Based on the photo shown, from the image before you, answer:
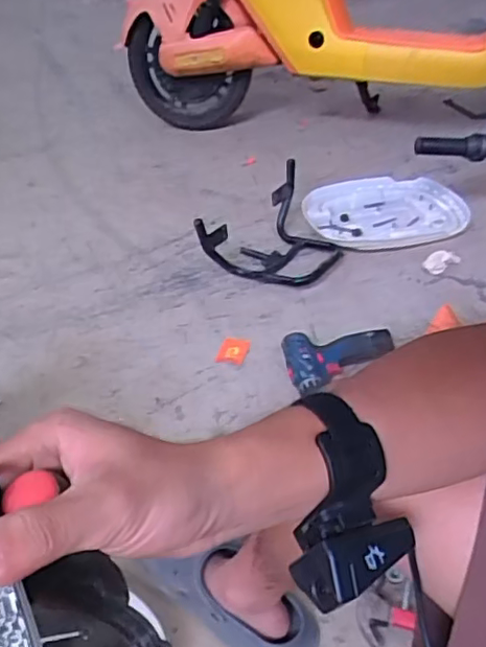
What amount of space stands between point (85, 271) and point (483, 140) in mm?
873

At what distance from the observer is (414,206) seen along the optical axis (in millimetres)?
1508

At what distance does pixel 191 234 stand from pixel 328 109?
85.7 cm

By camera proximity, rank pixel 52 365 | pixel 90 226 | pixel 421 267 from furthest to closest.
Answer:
pixel 90 226 → pixel 421 267 → pixel 52 365

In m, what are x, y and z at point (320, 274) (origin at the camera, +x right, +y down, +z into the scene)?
(0.158, -0.100, 1.295)

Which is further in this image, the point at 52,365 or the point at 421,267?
the point at 421,267

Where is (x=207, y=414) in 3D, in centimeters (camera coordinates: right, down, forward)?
(-5.9, 15.0, 102.4)

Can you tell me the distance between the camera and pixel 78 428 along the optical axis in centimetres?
26.3

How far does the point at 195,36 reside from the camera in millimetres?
1834

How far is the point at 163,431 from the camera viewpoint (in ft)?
3.250

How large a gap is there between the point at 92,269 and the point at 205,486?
1.163 m

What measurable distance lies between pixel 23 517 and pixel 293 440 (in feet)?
0.448

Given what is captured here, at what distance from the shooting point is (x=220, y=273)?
1.344m

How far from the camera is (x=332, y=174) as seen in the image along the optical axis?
68.38 inches

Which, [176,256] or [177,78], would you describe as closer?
[176,256]

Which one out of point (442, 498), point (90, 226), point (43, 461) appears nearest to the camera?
point (43, 461)

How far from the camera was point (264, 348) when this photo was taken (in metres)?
1.150

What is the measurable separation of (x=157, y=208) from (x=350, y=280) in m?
0.554

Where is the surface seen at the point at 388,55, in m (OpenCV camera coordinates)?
(0.371, -0.683, 1.642)

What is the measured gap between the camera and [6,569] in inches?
8.06

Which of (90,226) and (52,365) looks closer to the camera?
(52,365)

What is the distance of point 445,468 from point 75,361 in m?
0.885

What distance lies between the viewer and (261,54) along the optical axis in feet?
6.233
